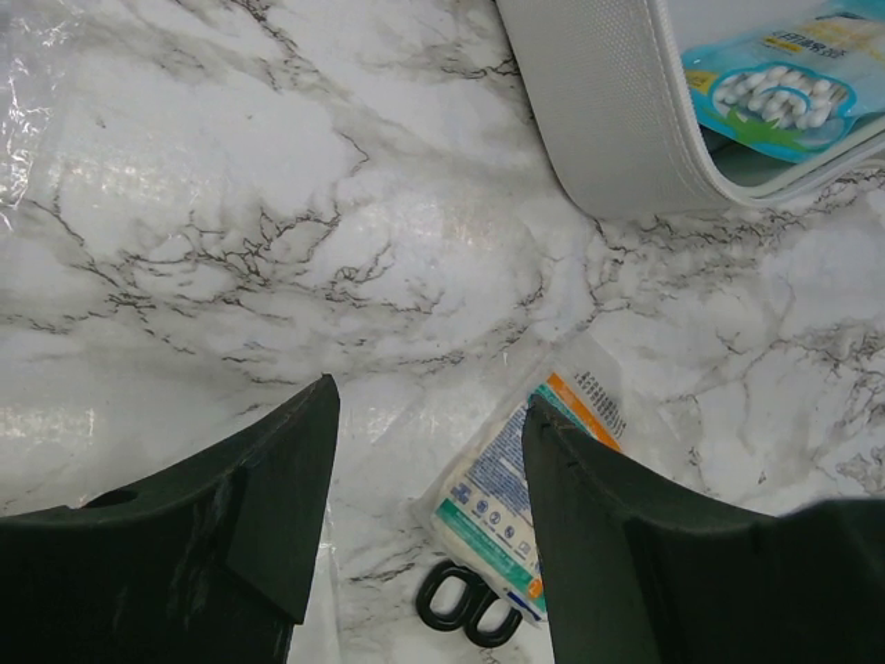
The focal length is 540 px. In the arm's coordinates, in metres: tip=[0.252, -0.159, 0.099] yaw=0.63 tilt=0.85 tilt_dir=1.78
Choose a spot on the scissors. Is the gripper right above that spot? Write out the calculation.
Scissors: pixel (477, 595)
Where the gripper would land: (344, 361)
Error right in the image ≈ 0.064 m
Error up in the image ≈ -0.123 m
Image right, in the arm's axes = (cos(yaw), sin(yaw)) = (cos(0.63), sin(0.63)) = (0.808, 0.589)
Image up, in the arm's axes = (-sin(yaw), cos(yaw)) = (-0.589, 0.808)
Move = error right × image right + error up × image up = 0.064 × (0.808, 0.589) + (-0.123) × (-0.589, 0.808) = (0.124, -0.062) m
New position = tip + move = (0.252, -0.159) + (0.124, -0.062) = (0.376, -0.221) m
Distance to move = √(0.124² + (-0.062)²) = 0.139 m
Lined up (within 0.02 m)? 0.139 ≥ 0.02, so no
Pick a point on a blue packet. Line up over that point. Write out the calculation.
Blue packet: pixel (784, 89)
Where the gripper would land: (344, 361)
Error right in the image ≈ 0.178 m
Error up in the image ≈ 0.114 m
Image right, in the arm's axes = (cos(yaw), sin(yaw)) = (cos(0.63), sin(0.63)) = (0.808, 0.589)
Image up, in the arm's axes = (-sin(yaw), cos(yaw)) = (-0.589, 0.808)
Move = error right × image right + error up × image up = 0.178 × (0.808, 0.589) + 0.114 × (-0.589, 0.808) = (0.077, 0.197) m
New position = tip + move = (0.252, -0.159) + (0.077, 0.197) = (0.329, 0.038) m
Distance to move = √(0.077² + 0.197²) = 0.212 m
Already lined up (within 0.02 m)? 0.212 ≥ 0.02, so no
